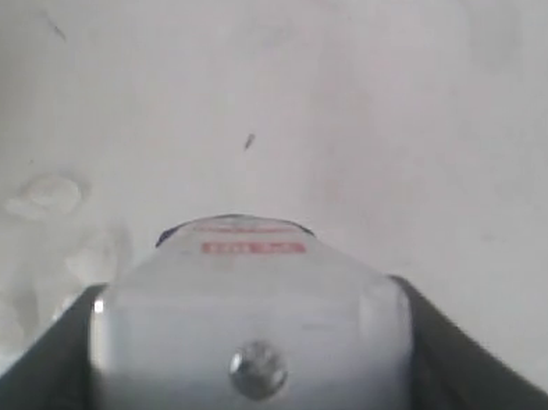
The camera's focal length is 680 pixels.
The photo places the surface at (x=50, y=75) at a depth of 30.7 centimeters.
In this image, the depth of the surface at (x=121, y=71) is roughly 30.9 centimeters.
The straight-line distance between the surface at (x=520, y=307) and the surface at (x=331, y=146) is 10.4 centimeters.
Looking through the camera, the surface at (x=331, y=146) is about 30.9 centimeters away.
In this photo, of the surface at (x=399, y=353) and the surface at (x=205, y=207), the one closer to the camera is the surface at (x=399, y=353).
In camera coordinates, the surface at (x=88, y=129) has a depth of 30.4 centimeters.
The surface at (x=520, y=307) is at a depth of 30.2 centimeters.
